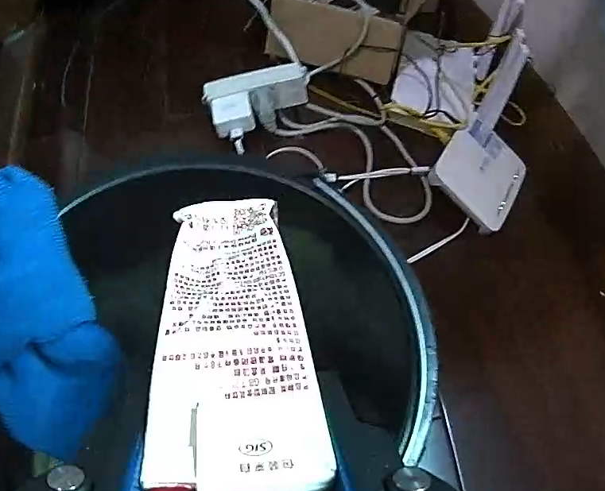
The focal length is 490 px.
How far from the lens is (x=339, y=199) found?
27.4 cm

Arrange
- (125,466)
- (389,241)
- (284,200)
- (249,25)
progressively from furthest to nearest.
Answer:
(249,25)
(284,200)
(389,241)
(125,466)

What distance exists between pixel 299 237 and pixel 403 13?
65.5 cm

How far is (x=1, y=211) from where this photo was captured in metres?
0.12

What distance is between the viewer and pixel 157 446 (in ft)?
0.28

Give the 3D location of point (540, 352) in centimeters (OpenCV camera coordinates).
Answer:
(28.5, 12.2, 52.1)

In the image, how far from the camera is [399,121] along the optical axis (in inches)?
26.42

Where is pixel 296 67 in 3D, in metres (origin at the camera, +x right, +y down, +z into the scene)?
(-0.003, -0.238, 0.624)

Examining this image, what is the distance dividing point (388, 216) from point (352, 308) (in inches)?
12.10

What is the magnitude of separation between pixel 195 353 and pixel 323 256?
7.91 inches

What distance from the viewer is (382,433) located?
0.09 m

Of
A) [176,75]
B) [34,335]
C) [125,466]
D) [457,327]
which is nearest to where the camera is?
[125,466]

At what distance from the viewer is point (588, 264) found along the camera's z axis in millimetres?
599

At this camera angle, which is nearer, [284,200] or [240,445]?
[240,445]

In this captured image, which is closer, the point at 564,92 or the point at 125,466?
the point at 125,466

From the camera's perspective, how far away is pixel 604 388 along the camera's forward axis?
502 mm

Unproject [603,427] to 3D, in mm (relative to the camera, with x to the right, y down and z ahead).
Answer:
(371, 210, 477)

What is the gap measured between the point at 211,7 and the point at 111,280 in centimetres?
68.4

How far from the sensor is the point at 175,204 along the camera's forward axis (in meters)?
0.30

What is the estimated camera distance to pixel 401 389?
9.46 inches

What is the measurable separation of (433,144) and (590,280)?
11.49 inches

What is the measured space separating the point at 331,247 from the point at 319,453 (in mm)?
211

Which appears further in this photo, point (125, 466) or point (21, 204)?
point (21, 204)
